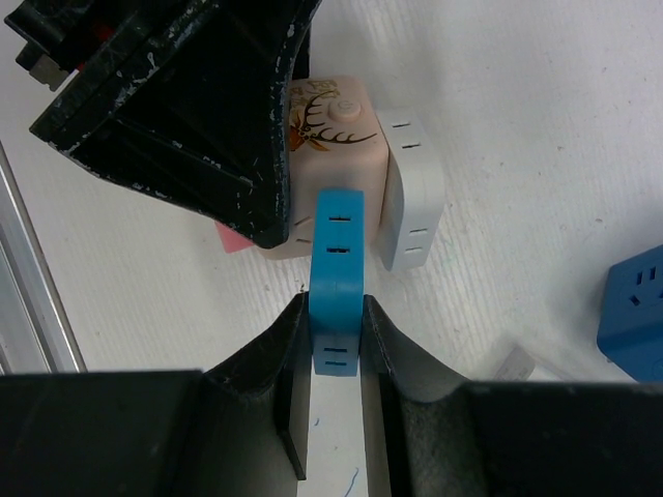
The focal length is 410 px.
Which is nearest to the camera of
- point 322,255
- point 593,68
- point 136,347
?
point 322,255

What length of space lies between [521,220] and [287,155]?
145mm

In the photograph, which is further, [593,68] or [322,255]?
[593,68]

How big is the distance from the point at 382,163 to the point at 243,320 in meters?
0.132

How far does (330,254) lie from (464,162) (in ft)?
0.409

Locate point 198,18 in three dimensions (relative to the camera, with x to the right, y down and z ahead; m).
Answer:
(-0.028, -0.048, 0.081)

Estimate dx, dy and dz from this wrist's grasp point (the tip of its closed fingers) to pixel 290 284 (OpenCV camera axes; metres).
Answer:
(-0.026, -0.001, 0.081)

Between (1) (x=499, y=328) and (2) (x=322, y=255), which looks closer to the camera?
(2) (x=322, y=255)

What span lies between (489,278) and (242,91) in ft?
0.551

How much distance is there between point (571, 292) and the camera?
0.221m

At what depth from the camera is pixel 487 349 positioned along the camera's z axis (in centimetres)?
22.8

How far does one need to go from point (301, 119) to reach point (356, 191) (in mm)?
39

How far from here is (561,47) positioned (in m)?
0.206

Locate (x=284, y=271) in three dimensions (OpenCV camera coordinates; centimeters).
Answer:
(-3.1, 0.9, 23.1)

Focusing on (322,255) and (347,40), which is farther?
(347,40)

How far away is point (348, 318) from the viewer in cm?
12.0

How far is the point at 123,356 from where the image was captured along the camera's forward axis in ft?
0.798

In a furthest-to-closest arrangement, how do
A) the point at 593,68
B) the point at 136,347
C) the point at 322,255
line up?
the point at 136,347 > the point at 593,68 > the point at 322,255

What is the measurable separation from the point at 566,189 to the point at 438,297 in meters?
0.088

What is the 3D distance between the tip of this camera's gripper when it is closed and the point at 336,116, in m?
0.071

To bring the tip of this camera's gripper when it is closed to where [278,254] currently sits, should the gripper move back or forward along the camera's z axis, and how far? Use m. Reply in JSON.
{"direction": "forward", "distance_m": 0.028}

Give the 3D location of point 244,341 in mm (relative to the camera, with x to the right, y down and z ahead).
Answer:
(-55, 50, 237)

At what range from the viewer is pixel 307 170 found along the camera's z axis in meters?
0.145

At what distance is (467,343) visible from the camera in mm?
228

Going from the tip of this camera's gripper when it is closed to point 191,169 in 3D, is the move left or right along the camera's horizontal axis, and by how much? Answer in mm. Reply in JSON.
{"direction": "left", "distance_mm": 45}

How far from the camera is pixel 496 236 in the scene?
22.0 cm

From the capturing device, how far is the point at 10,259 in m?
0.238
